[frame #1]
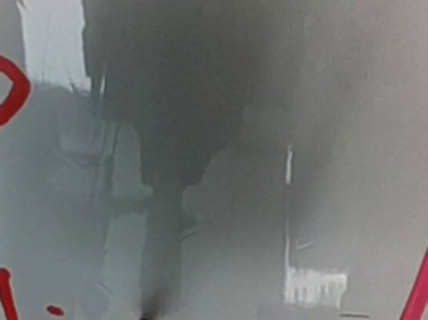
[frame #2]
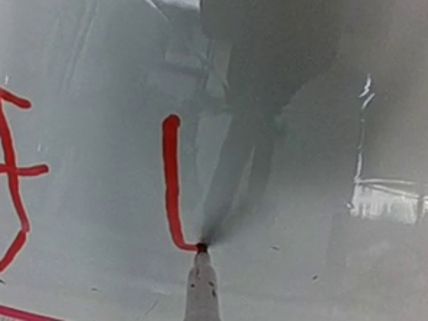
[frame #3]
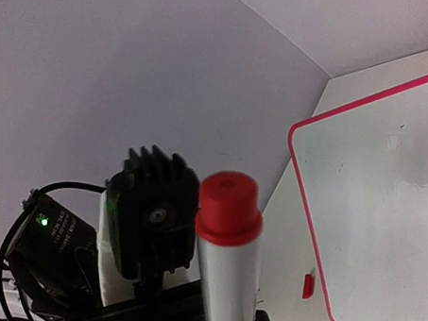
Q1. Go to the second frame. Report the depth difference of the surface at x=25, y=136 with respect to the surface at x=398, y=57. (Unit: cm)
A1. 3.0cm

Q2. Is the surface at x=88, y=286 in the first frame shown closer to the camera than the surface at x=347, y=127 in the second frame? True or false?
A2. false

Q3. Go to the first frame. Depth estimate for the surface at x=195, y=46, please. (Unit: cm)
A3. 11.4cm

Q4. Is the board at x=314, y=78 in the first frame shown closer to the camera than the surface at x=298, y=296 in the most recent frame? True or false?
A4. true

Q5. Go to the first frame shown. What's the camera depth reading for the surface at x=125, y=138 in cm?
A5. 12.3cm

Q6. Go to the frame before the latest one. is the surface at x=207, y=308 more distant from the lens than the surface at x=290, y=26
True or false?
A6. true

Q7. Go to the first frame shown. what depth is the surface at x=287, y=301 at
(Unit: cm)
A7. 14.9cm

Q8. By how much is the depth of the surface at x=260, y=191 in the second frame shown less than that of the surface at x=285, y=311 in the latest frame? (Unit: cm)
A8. 37.2cm

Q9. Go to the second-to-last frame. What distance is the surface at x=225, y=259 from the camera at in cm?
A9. 15.6cm

